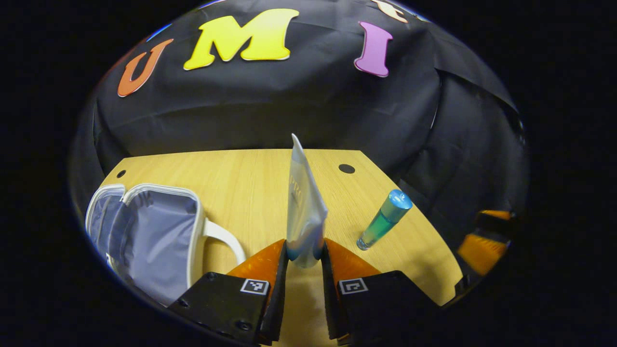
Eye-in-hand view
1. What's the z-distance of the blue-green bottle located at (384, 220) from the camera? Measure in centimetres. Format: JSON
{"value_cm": 17.8}
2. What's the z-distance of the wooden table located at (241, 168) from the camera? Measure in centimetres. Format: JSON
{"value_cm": 40.0}
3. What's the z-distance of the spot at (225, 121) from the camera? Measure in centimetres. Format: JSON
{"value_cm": 41.1}
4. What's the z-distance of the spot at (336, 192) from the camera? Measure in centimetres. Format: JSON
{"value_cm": 36.6}
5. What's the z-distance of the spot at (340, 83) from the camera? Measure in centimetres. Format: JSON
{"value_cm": 40.3}
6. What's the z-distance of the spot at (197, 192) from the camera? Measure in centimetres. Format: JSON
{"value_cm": 29.5}
